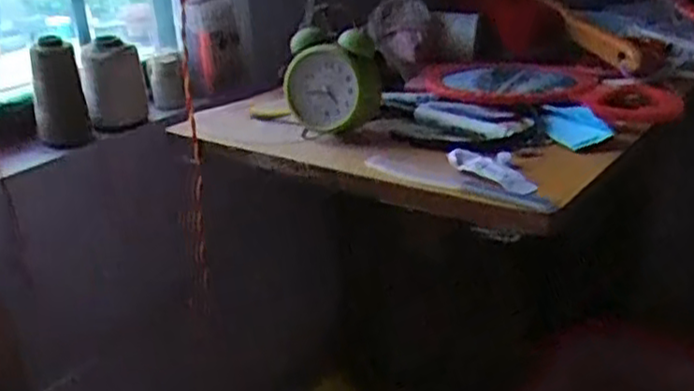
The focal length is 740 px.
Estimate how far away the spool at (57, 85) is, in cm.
79.4
